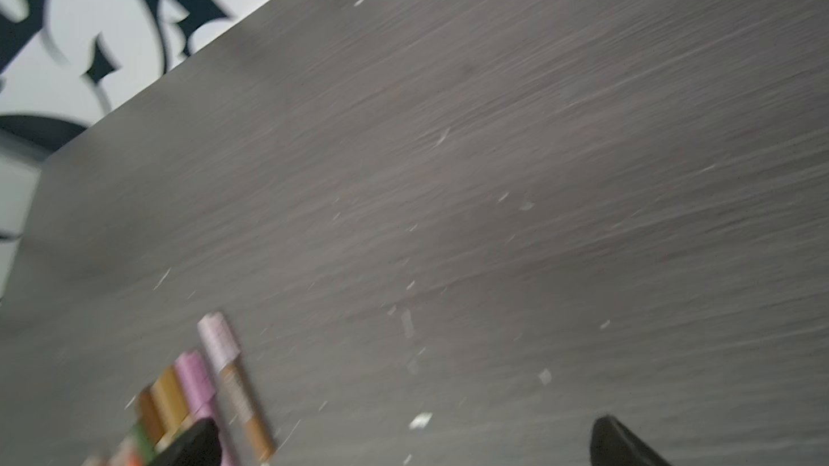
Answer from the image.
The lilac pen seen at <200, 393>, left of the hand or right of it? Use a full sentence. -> For alignment with the lilac pen seen at <200, 393>, the direction of travel is left.
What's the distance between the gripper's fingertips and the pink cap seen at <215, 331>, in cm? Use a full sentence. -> The pink cap seen at <215, 331> is located 31.9 centimetres from the end effector's fingertips.
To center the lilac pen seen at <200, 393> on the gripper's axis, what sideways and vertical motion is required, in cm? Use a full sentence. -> The in-plane displacement from the gripper axis to the lilac pen seen at <200, 393> amounts to 17.8 centimetres to the left and 18.8 centimetres down.
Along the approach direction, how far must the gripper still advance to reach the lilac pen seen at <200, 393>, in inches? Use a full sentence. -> Ignoring sideways offset, the lilac pen seen at <200, 393> is ahead of the fingertips along the approach axis by 6.8 inches.
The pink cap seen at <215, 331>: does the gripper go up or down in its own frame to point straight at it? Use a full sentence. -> To aim directly at the pink cap seen at <215, 331>, the end effector must shift, in its own frame, down.
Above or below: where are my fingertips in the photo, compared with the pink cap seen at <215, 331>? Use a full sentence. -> In the photo, the fingertips are below the pink cap seen at <215, 331>.
